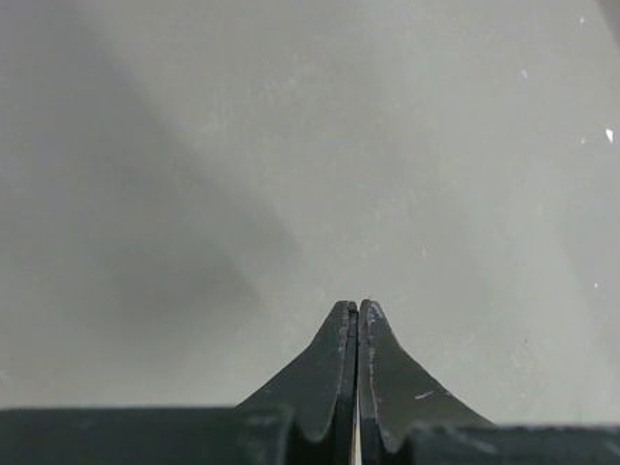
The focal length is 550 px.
Checking: how far is pixel (255, 347) from my camera right now?
A: 18.4 cm
B: 4.0 cm
C: 8.5 cm
D: 1.8 cm
Answer: A: 18.4 cm
Checking: how far is pixel (243, 42) from my camera right now?
A: 10.4 cm
B: 16.4 cm
Answer: B: 16.4 cm
Checking: how far is pixel (369, 56) from my camera right now?
A: 29.8 cm
B: 18.0 cm
Answer: B: 18.0 cm
Checking: how far is pixel (307, 138) from my camera right now?
A: 17.8 cm
B: 29.8 cm
Answer: A: 17.8 cm
